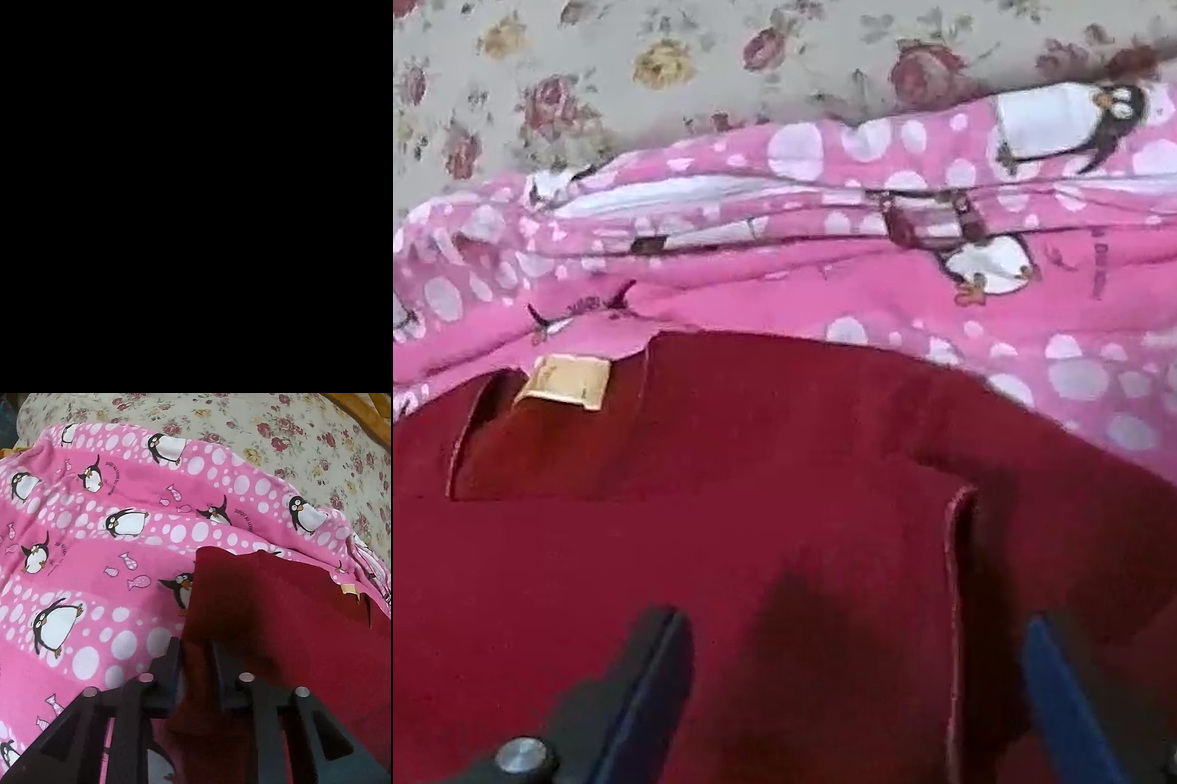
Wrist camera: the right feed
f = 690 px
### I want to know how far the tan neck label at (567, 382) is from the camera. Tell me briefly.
The depth is 25.2 centimeters.

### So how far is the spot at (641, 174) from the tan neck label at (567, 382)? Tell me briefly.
Roughly 8.1 centimeters.

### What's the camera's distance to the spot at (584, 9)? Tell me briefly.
25.2 centimeters.

